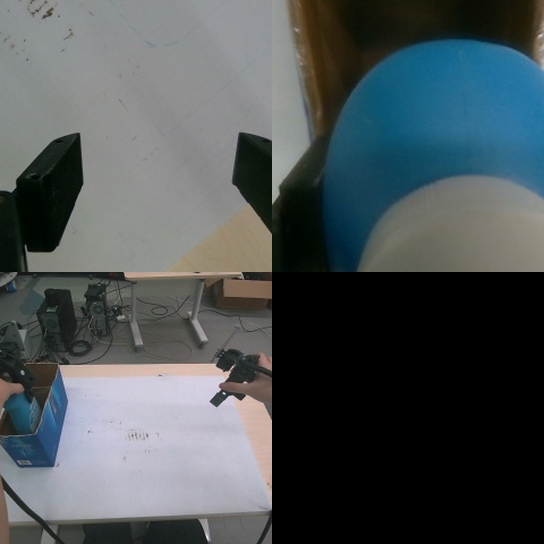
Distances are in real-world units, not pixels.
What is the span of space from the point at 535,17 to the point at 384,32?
6.92 inches

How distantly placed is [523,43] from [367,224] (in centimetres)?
11.1

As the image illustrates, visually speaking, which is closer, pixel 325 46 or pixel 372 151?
pixel 372 151

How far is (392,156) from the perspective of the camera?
8.0 cm

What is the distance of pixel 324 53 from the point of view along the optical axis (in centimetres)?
15.6

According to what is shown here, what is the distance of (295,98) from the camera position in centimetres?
31.2

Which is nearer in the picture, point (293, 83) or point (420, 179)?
point (420, 179)

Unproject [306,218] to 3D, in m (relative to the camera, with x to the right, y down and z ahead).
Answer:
(-0.028, 0.022, 0.088)

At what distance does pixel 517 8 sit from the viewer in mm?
150

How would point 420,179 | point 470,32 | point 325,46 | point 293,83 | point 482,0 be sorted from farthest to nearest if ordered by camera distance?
point 293,83, point 470,32, point 482,0, point 325,46, point 420,179

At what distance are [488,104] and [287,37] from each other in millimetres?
262

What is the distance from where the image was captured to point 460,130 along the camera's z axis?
0.261 feet

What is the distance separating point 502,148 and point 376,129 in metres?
0.031

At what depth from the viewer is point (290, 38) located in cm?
29.7

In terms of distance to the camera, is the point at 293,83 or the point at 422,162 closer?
the point at 422,162

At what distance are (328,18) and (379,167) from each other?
120 mm

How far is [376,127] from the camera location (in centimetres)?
8.4

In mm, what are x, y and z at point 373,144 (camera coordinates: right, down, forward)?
(-9, 2, 83)

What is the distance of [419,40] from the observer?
28.8 centimetres

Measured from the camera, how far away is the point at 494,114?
82mm

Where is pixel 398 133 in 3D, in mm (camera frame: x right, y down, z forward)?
(-2, -1, 81)

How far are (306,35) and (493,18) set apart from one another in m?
0.113

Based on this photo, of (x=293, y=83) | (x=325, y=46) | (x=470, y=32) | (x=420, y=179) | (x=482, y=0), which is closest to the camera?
(x=420, y=179)
